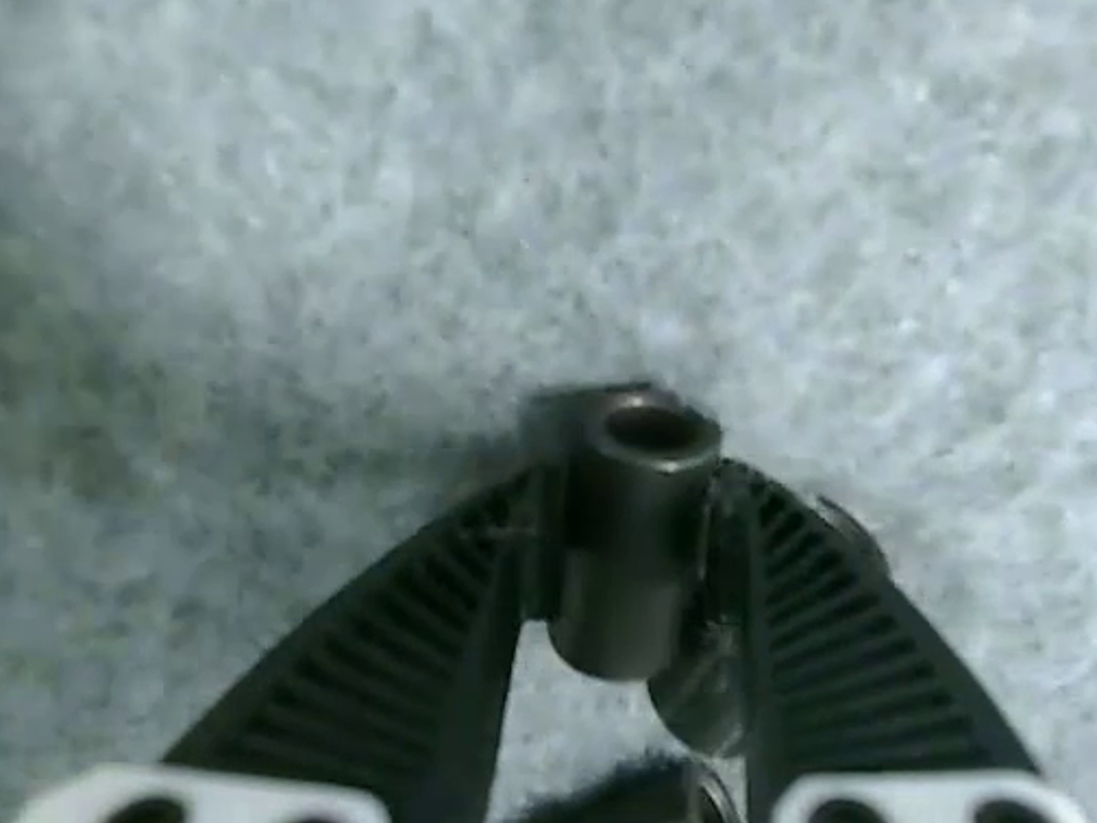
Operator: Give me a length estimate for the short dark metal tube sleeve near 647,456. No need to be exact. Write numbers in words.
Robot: Three centimetres.
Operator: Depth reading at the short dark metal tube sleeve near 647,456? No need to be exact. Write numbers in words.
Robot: Eleven centimetres.
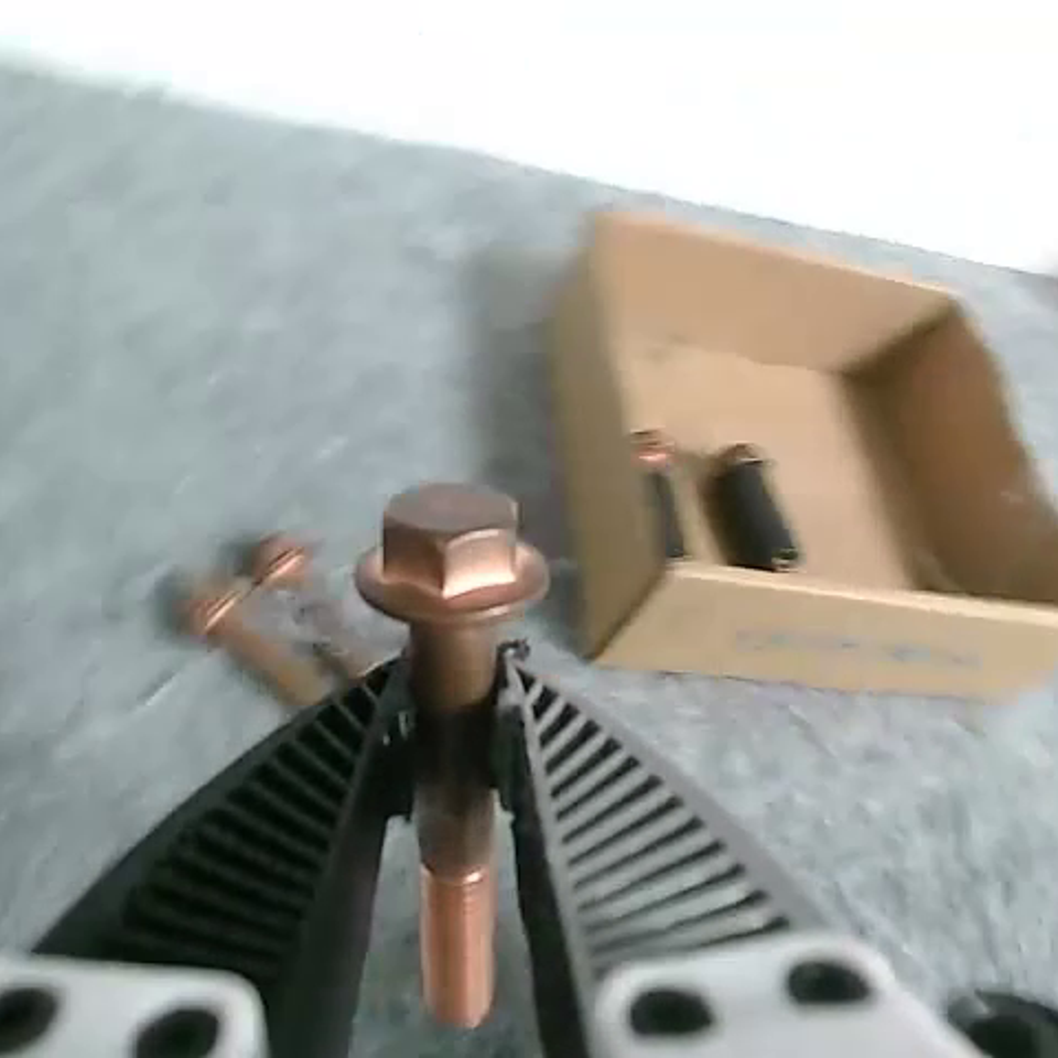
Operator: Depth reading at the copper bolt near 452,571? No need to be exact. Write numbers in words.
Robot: Eleven centimetres.
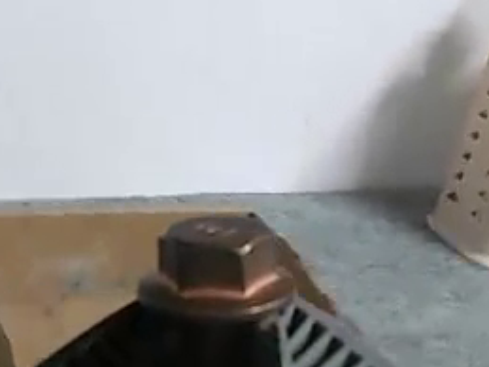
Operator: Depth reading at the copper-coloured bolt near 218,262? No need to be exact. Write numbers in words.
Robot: Twelve centimetres.
